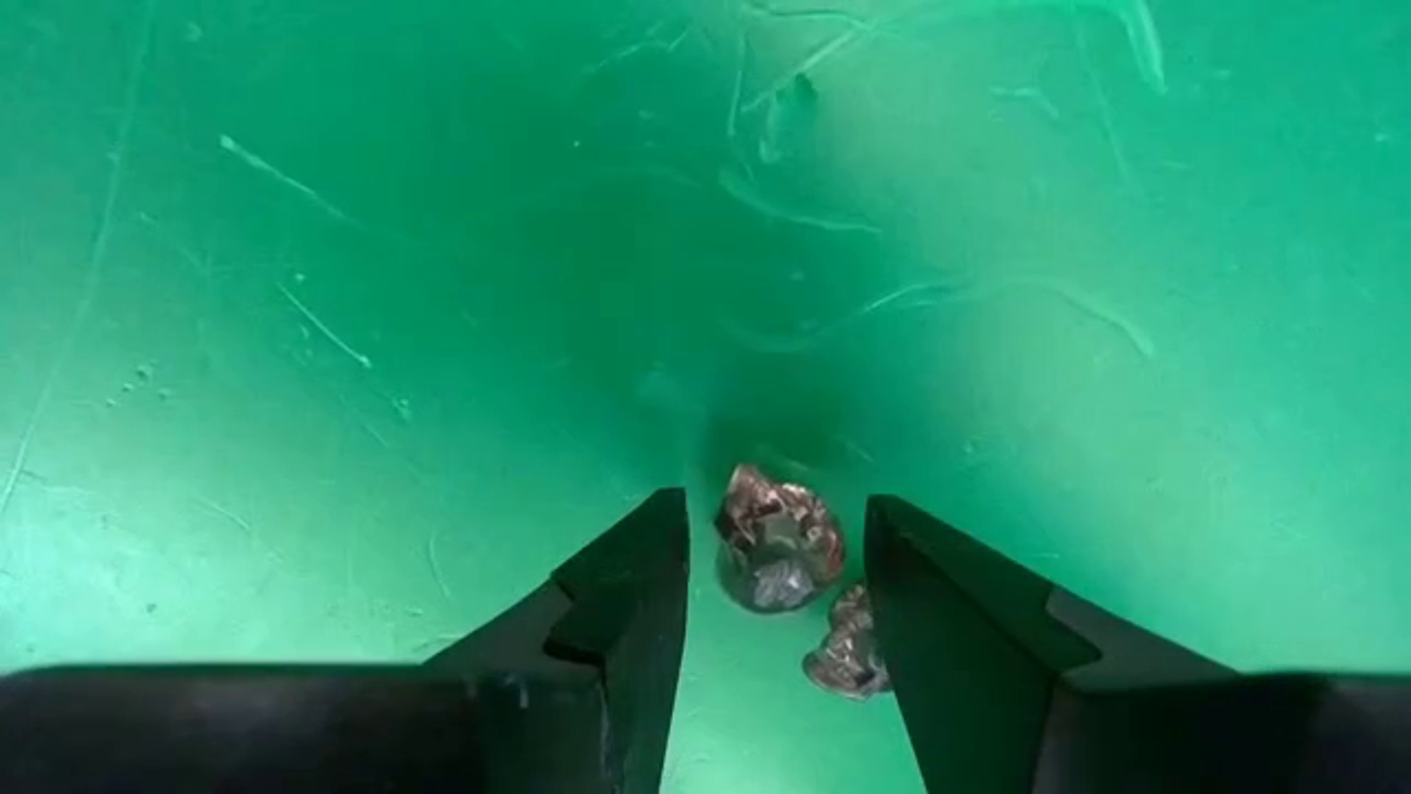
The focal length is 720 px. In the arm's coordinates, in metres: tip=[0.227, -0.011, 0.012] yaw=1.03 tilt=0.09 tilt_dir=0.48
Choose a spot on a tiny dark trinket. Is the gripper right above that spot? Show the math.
Tiny dark trinket: at (777, 537)
Going straight down, the gripper lands at: (781, 522)
Gap right in the image ~ -0.001 m
Gap up in the image ~ 0.000 m
Image right, in the arm's axes = (cos(yaw), sin(yaw)) = (cos(1.03), sin(1.03)) = (0.515, 0.857)
Image up, in the arm's axes = (-sin(yaw), cos(yaw)) = (-0.857, 0.515)
Move = gap right * image right + gap up * image up = -0.001 * (0.515, 0.857) + 0.000 * (-0.857, 0.515) = (-0.001, -0.001) m
Goal = tip + move = (0.227, -0.011) + (-0.001, -0.001) = (0.226, -0.012) m
Distance to move = sqrt((-0.001)**2 + (-0.001)**2) = 0.001 m
Lined up (within 0.02 m)? 0.001 < 0.02, so yes
